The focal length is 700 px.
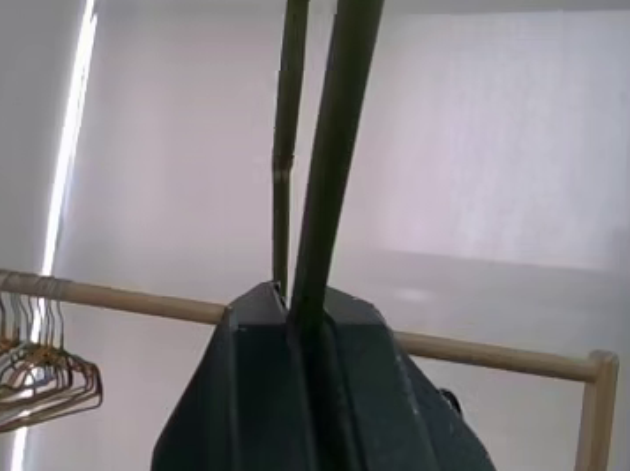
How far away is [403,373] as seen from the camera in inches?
2.84

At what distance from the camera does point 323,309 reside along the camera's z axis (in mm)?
78

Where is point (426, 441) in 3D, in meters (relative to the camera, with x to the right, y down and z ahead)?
(0.011, 0.020, 0.067)

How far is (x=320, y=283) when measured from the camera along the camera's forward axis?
79 millimetres

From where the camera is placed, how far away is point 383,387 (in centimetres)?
7.0

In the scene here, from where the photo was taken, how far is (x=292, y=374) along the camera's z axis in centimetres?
7.0

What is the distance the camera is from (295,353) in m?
0.073

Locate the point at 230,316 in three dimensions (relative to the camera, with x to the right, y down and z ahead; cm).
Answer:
(-1.0, 0.9, 7.9)

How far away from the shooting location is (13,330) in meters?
0.890

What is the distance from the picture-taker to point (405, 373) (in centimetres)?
7.3

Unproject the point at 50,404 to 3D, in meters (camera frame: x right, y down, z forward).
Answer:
(-0.357, 0.229, 0.894)

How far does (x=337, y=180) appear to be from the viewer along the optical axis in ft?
0.245
